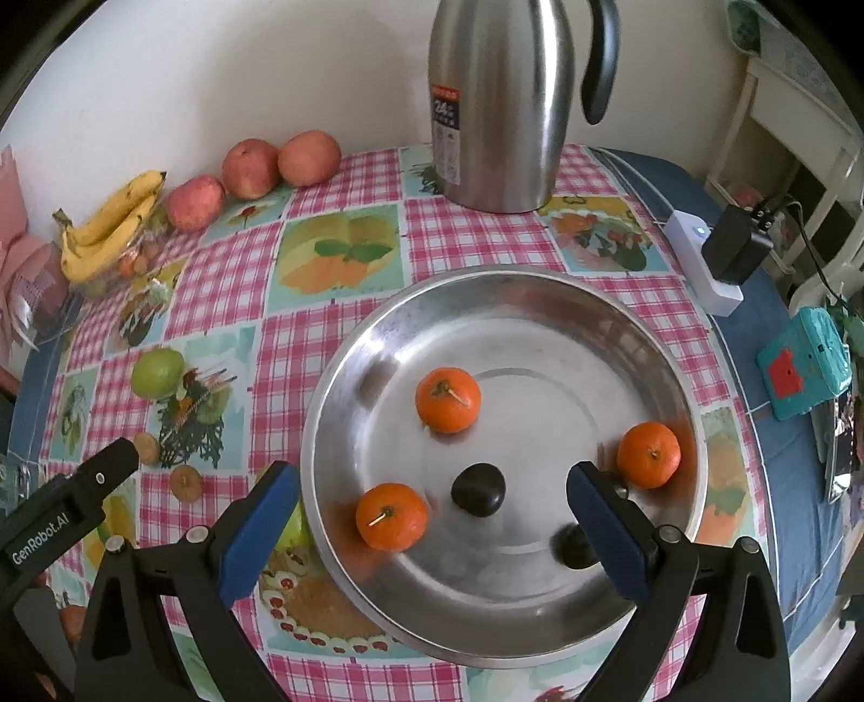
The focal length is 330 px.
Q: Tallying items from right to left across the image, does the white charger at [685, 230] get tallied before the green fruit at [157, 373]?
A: yes
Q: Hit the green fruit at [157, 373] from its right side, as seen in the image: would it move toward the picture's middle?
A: no
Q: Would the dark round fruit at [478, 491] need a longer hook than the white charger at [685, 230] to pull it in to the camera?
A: no
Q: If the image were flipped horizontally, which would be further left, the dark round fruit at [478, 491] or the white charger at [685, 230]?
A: the white charger
